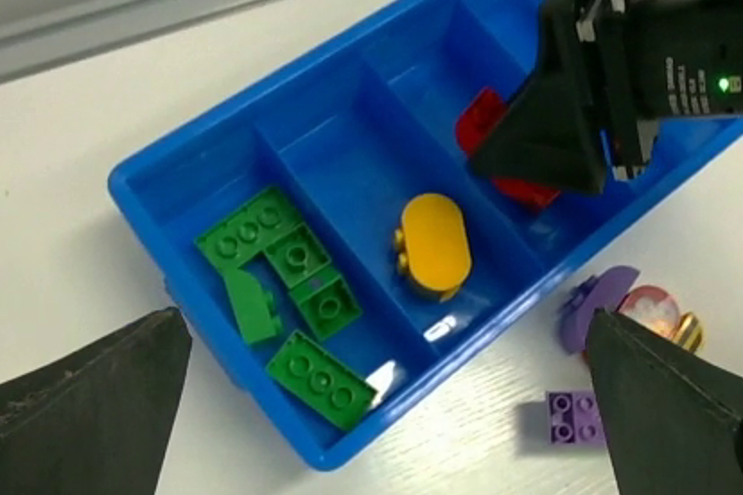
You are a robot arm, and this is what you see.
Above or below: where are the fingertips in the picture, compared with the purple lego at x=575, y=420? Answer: above
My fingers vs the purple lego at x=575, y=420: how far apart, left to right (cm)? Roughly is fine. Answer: 10 cm right
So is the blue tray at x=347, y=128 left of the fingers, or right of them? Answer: left
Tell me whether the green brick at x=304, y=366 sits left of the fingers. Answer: yes
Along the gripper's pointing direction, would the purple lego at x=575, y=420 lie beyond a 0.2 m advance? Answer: no
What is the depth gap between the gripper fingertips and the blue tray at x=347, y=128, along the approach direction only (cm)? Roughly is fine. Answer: 29 cm
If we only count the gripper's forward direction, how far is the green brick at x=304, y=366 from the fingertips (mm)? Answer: 134 mm
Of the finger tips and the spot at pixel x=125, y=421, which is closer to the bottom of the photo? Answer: the spot at pixel x=125, y=421
